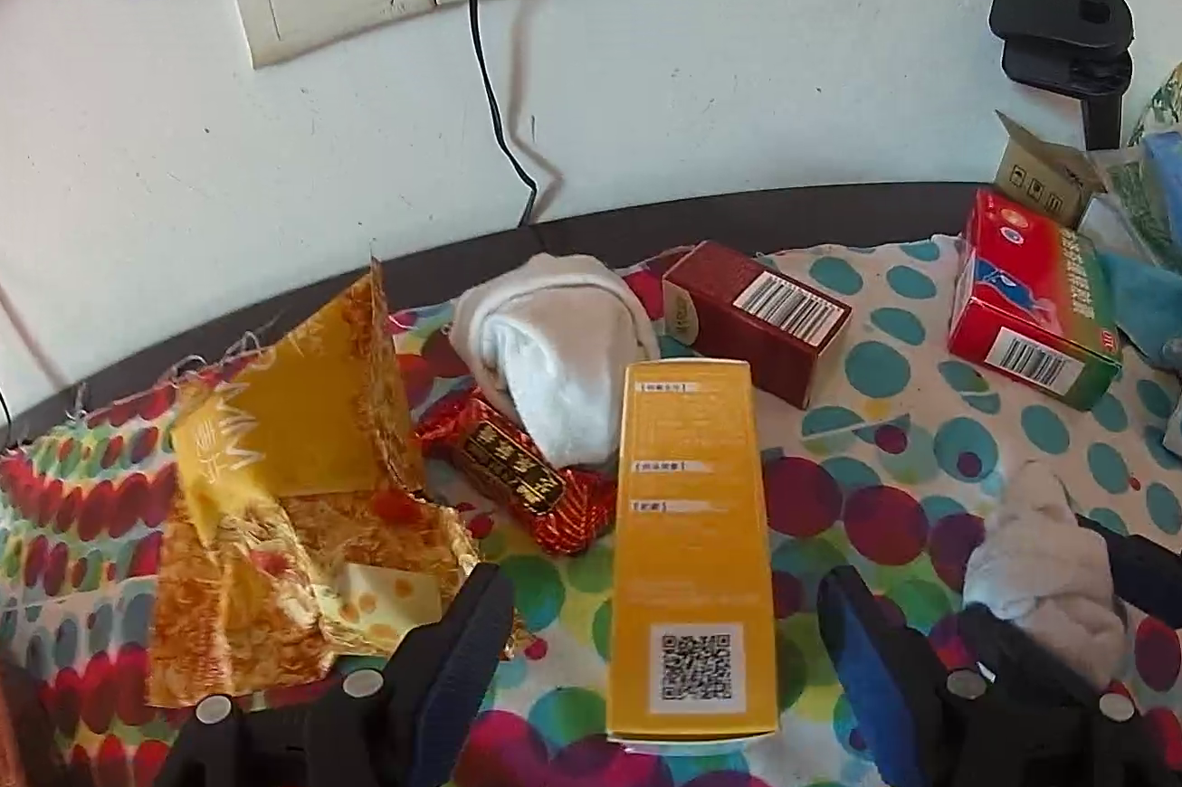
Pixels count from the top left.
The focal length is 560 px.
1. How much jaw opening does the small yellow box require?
approximately 0.03 metres
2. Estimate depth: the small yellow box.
approximately 0.09 metres
